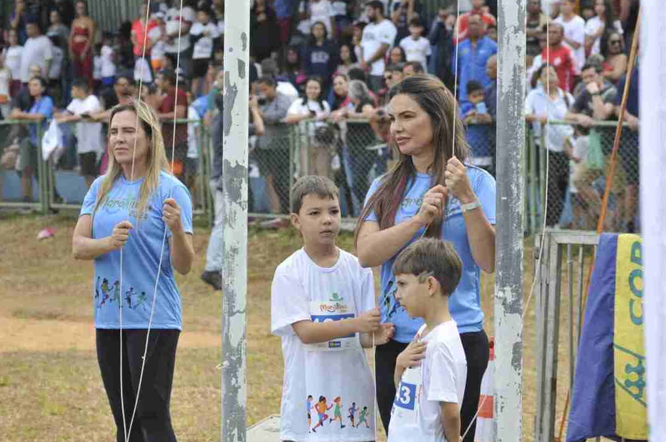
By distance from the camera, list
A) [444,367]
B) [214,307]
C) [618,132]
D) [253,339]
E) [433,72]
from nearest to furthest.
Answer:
[444,367] < [618,132] < [253,339] < [214,307] < [433,72]

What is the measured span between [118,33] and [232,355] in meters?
16.0

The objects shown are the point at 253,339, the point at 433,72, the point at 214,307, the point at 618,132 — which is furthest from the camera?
the point at 433,72

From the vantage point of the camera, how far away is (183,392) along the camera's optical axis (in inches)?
298

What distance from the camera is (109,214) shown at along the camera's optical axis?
453 cm

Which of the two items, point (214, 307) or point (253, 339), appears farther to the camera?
point (214, 307)

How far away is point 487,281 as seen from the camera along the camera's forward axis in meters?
10.9

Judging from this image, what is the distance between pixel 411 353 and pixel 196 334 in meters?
6.52

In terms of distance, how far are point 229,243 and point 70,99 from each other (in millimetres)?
15102

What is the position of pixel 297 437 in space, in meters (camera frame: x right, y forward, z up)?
(-0.12, 4.00, -0.76)

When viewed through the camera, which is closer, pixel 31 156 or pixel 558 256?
pixel 558 256

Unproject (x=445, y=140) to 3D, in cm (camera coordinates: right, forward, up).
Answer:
(38, 389, 27)

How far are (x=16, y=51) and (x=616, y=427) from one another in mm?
15325

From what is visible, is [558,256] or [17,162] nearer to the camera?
[558,256]

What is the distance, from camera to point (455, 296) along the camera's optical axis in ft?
12.6

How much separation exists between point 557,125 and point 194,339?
4.01m

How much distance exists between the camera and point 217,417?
687cm

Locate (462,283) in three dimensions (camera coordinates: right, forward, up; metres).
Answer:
(0.44, 3.86, -0.21)

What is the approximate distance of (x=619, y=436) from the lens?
4370 mm

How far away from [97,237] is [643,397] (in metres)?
2.21

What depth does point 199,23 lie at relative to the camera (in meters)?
16.6

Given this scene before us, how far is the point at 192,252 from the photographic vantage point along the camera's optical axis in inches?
180

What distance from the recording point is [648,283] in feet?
6.78
